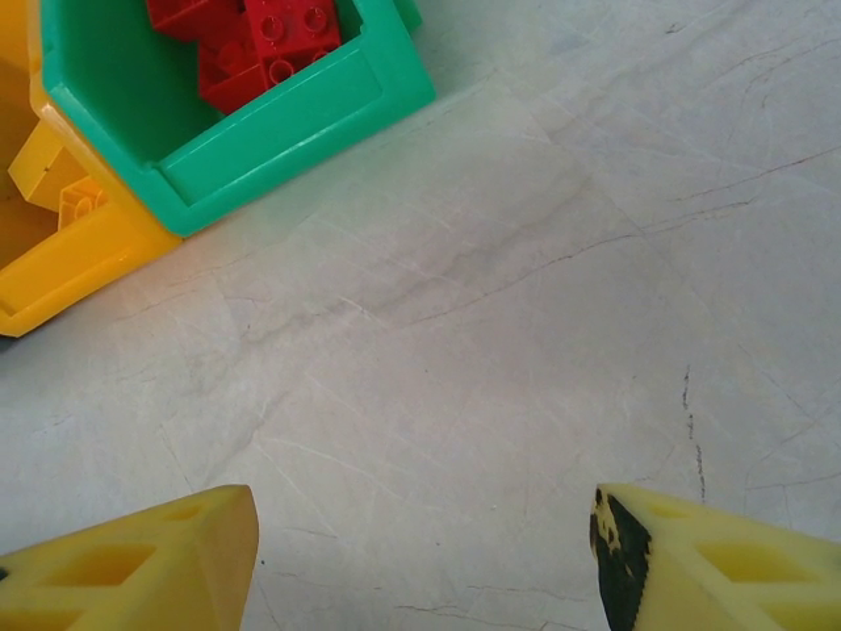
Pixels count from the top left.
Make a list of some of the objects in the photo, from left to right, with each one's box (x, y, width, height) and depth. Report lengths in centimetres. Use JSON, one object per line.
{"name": "yellow plastic bin", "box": [0, 0, 181, 337], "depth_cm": 22.9}
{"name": "yellow toy brick", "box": [8, 121, 79, 91], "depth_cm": 25.8}
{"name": "green plastic bin", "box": [41, 0, 394, 237], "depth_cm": 20.1}
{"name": "yellow toy brick", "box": [59, 177, 49, 53], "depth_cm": 25.9}
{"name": "red toy brick", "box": [198, 16, 71, 98], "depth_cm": 22.6}
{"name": "red toy brick", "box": [244, 0, 98, 84], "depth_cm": 19.1}

